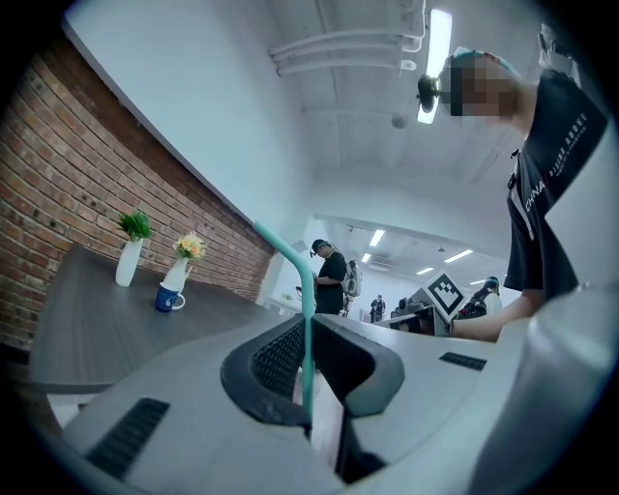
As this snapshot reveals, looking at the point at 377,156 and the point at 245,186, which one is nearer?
the point at 245,186

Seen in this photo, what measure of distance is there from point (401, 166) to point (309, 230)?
1.950m

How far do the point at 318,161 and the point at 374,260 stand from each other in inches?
172.02

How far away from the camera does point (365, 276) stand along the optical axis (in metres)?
5.694

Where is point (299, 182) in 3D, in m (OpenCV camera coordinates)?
(-0.144, -0.929, 2.046)

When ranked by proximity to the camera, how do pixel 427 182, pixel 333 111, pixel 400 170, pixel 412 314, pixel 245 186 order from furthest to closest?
pixel 400 170 → pixel 427 182 → pixel 333 111 → pixel 245 186 → pixel 412 314

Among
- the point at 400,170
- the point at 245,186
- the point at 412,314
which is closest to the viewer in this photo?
the point at 412,314

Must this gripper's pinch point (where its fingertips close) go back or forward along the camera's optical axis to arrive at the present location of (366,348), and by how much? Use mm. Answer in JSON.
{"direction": "back", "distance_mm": 49}

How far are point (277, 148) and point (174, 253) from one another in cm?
136.9

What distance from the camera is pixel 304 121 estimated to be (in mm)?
1719

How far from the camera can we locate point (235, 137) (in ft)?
2.880

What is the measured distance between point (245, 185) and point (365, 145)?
195.4cm

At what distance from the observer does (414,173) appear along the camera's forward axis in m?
2.024

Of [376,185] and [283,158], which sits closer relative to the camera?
[283,158]

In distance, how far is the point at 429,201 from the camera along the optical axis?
70.19 inches

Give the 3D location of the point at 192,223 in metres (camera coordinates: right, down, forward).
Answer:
(-0.829, -0.153, 0.877)

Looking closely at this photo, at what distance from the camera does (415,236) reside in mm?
1824

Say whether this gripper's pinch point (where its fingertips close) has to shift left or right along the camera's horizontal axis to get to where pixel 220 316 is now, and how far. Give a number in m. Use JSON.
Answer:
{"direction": "left", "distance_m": 0.434}

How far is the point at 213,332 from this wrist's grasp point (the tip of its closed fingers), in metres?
0.551

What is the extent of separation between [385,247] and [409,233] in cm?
286.1

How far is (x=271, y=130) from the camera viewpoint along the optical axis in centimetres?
120.2

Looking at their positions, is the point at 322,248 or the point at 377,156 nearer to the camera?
the point at 322,248

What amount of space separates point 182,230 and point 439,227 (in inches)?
109.98

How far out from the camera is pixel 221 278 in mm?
1229

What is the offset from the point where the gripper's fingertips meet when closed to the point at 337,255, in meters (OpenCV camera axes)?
(0.308, 0.066, 1.520)

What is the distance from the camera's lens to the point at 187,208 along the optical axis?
2.661ft

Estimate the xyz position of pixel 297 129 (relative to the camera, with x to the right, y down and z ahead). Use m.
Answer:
(-0.154, -1.531, 1.621)
